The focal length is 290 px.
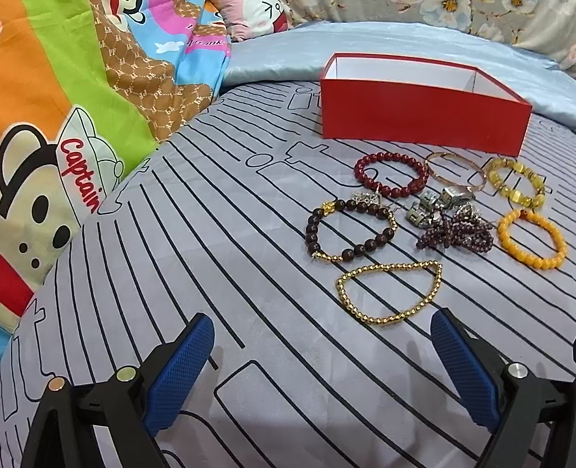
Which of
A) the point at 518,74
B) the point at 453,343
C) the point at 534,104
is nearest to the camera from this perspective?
the point at 453,343

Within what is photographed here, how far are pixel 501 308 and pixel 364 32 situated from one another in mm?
1009

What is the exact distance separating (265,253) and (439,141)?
0.214m

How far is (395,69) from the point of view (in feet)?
1.173

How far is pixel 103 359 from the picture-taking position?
5.34 inches

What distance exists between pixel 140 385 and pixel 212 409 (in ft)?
0.206

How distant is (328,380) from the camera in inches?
4.78

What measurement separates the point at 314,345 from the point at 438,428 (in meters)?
0.075

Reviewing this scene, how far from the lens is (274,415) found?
11.2 centimetres

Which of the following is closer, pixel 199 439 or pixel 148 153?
pixel 199 439

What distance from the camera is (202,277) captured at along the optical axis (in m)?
0.176

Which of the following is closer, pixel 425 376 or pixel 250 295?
pixel 425 376

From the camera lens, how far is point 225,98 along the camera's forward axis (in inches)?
17.30

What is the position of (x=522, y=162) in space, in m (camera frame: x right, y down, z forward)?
(0.256, -0.080, 0.229)

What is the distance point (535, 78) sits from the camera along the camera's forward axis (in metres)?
0.475

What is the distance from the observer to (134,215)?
0.756ft

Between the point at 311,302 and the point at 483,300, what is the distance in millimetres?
103

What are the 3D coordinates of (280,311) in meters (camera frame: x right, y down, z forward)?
(-0.005, 0.042, 0.153)

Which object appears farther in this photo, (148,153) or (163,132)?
(163,132)

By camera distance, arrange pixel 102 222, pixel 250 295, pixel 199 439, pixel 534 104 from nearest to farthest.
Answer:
pixel 199 439, pixel 250 295, pixel 102 222, pixel 534 104

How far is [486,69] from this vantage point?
1.449ft

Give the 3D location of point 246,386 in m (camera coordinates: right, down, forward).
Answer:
(-0.022, 0.074, 0.124)

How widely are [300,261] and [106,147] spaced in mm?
253
